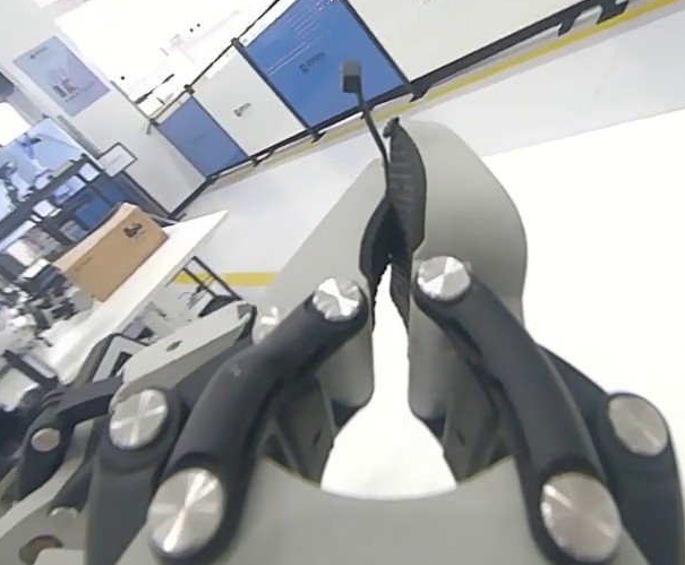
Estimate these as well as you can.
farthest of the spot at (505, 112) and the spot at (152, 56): spot at (152, 56)
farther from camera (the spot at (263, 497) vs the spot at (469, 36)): spot at (469, 36)
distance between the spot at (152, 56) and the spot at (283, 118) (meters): 1.9
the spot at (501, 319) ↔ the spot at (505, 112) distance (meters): 2.4
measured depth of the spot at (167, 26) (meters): 5.0
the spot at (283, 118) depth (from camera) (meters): 4.1
